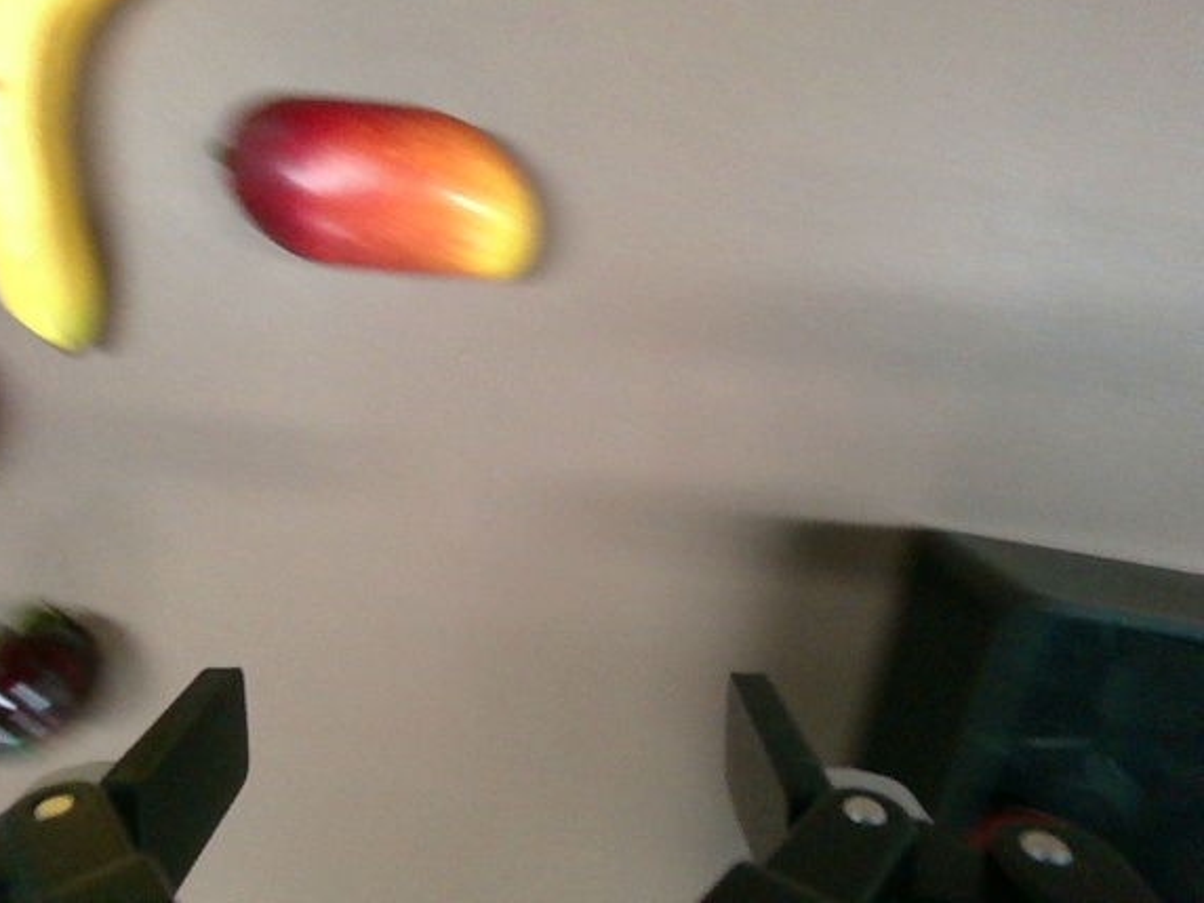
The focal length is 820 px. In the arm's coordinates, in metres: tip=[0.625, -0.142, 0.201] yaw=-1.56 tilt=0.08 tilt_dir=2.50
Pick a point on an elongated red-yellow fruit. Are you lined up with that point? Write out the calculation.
Elongated red-yellow fruit: pixel (386, 188)
Spot straight below the gripper: (536, 477)
Error right in the image ≈ -0.049 m
Error up in the image ≈ 0.121 m
Image right, in the arm's axes = (cos(yaw), sin(yaw)) = (cos(-1.56), sin(-1.56)) = (0.011, -1.000)
Image up, in the arm's axes = (-sin(yaw), cos(yaw)) = (1.000, 0.011)
Move = error right * image right + error up * image up = -0.049 * (0.011, -1.000) + 0.121 * (1.000, 0.011) = (0.120, 0.050) m
New position = tip + move = (0.625, -0.142) + (0.120, 0.050) = (0.745, -0.092) m
Distance to move = sqrt(0.120^2 + 0.050^2) = 0.130 m
Lined up (within 0.02 m)? 0.130 >= 0.02, so no
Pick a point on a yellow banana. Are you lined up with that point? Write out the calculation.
Yellow banana: pixel (15, 123)
Spot straight below the gripper: (536, 477)
Error right in the image ≈ -0.197 m
Error up in the image ≈ 0.152 m
Image right, in the arm's axes = (cos(yaw), sin(yaw)) = (cos(-1.56), sin(-1.56)) = (0.011, -1.000)
Image up, in the arm's axes = (-sin(yaw), cos(yaw)) = (1.000, 0.011)
Move = error right * image right + error up * image up = -0.197 * (0.011, -1.000) + 0.152 * (1.000, 0.011) = (0.150, 0.199) m
New position = tip + move = (0.625, -0.142) + (0.150, 0.199) = (0.775, 0.057) m
Distance to move = sqrt(0.150^2 + 0.199^2) = 0.249 m
Lined up (within 0.02 m)? 0.249 >= 0.02, so no
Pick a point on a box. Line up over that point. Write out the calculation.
Box: pixel (1057, 672)
Spot straight below the gripper: (536, 477)
Error right in the image ≈ 0.236 m
Error up in the image ≈ -0.095 m
Image right, in the arm's axes = (cos(yaw), sin(yaw)) = (cos(-1.56), sin(-1.56)) = (0.011, -1.000)
Image up, in the arm's axes = (-sin(yaw), cos(yaw)) = (1.000, 0.011)
Move = error right * image right + error up * image up = 0.236 * (0.011, -1.000) + (-0.095) * (1.000, 0.011) = (-0.092, -0.237) m
New position = tip + move = (0.625, -0.142) + (-0.092, -0.237) = (0.533, -0.379) m
Distance to move = sqrt((-0.092)^2 + (-0.237)^2) = 0.254 m
Lined up to begin with (within 0.02 m)? 0.254 >= 0.02, so no
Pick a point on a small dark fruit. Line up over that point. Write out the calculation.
Small dark fruit: pixel (19, 680)
Spot straight below the gripper: (536, 477)
Error right in the image ≈ -0.224 m
Error up in the image ≈ -0.079 m
Image right, in the arm's axes = (cos(yaw), sin(yaw)) = (cos(-1.56), sin(-1.56)) = (0.011, -1.000)
Image up, in the arm's axes = (-sin(yaw), cos(yaw)) = (1.000, 0.011)
Move = error right * image right + error up * image up = -0.224 * (0.011, -1.000) + (-0.079) * (1.000, 0.011) = (-0.081, 0.223) m
New position = tip + move = (0.625, -0.142) + (-0.081, 0.223) = (0.544, 0.081) m
Distance to move = sqrt((-0.081)^2 + 0.223^2) = 0.237 m
Lined up to begin with (within 0.02 m)? 0.237 >= 0.02, so no
